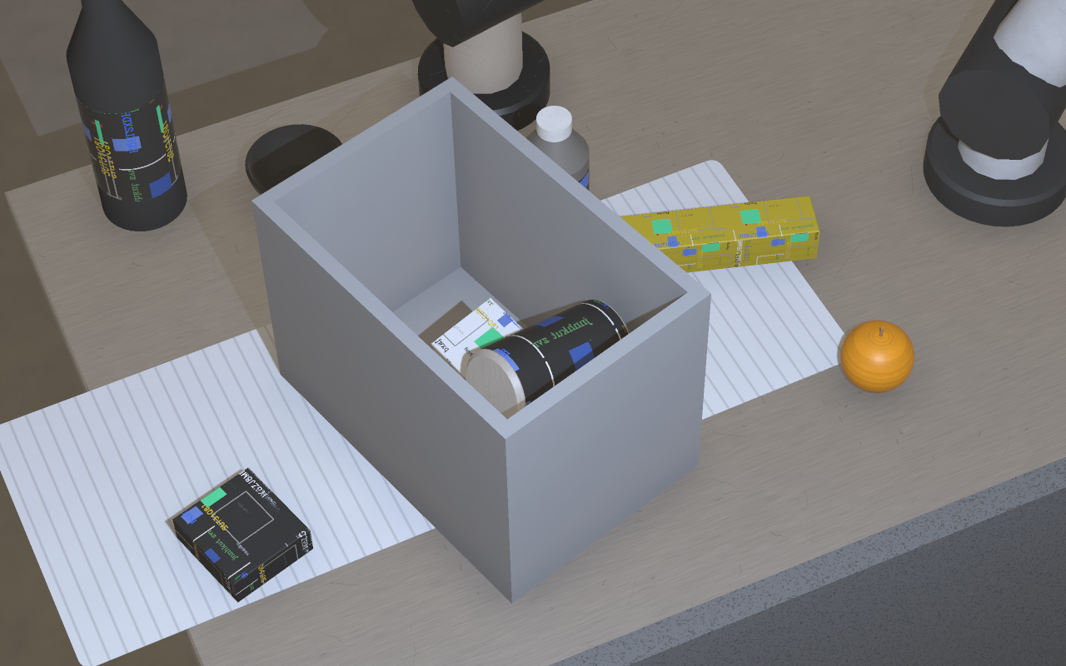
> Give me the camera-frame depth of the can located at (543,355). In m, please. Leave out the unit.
1.72
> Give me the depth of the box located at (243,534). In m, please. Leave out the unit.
1.80
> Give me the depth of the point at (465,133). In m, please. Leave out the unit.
1.84
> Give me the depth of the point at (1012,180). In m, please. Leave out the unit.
2.01
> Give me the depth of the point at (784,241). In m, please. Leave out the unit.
1.97
